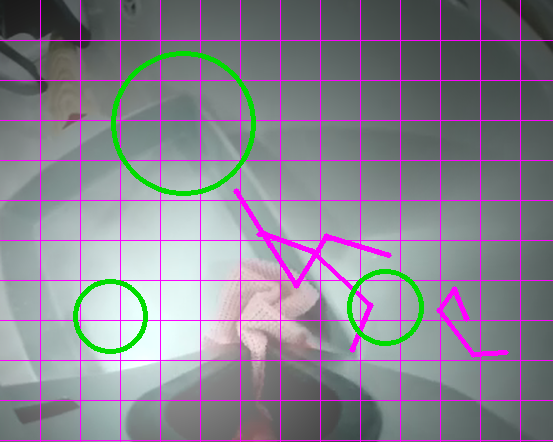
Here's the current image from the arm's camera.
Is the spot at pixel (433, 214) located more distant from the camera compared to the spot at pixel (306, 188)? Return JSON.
{"answer": false}
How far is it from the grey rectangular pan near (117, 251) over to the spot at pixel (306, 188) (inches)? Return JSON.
{"answer_in": 6}
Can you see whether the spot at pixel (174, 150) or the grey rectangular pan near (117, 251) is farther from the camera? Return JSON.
{"answer": "spot at pixel (174, 150)"}
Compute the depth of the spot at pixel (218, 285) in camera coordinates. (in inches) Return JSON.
{"answer_in": 5}
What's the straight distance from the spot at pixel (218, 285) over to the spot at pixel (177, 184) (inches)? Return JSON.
{"answer_in": 3}
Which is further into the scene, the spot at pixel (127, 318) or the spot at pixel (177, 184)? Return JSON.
{"answer": "spot at pixel (177, 184)"}
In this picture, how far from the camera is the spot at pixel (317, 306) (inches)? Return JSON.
{"answer_in": 4}
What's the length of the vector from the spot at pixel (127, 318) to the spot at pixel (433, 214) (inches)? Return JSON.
{"answer_in": 8}
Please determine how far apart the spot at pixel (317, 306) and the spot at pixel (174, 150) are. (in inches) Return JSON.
{"answer_in": 6}
